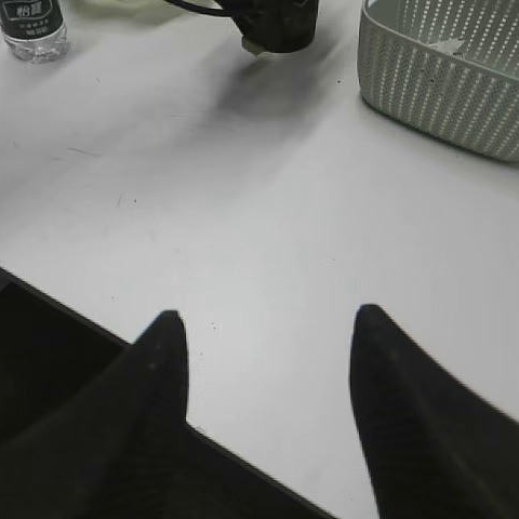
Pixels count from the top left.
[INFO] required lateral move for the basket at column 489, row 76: right
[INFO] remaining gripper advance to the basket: 32 cm
